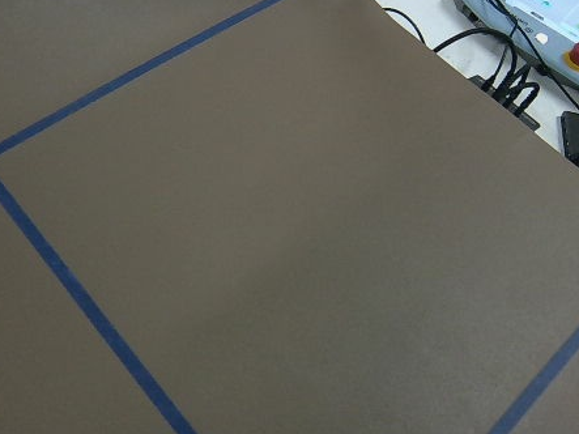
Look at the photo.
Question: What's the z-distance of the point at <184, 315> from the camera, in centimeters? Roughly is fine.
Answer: 42

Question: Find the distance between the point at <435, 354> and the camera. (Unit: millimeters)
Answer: 443

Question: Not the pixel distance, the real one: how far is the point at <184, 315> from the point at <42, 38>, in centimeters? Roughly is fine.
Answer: 29

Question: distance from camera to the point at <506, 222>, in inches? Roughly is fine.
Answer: 20

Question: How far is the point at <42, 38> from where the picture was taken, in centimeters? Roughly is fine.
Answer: 52

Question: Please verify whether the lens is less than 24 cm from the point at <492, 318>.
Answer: no

